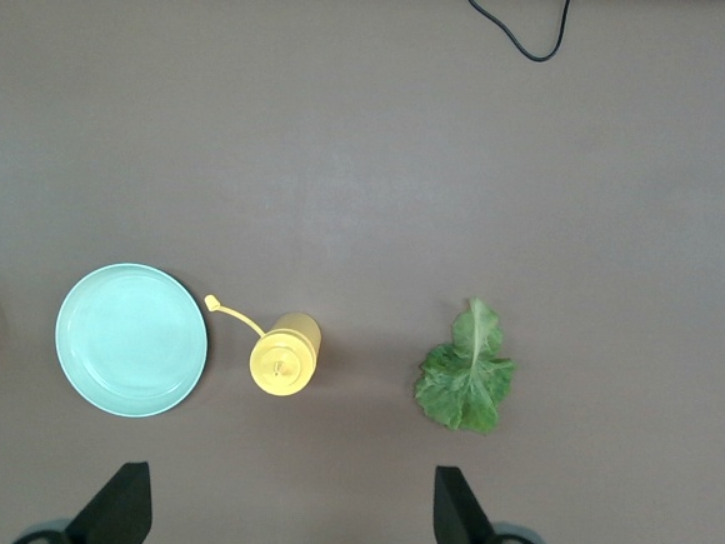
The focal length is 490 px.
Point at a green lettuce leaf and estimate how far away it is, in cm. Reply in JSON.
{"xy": [464, 382], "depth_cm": 60.3}
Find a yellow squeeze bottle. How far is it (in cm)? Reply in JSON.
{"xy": [283, 359], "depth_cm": 45.4}
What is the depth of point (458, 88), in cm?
58.5
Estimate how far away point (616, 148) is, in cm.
58.1
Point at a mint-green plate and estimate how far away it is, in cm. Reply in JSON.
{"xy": [130, 325], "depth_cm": 63.0}
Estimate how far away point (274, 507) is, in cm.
65.2
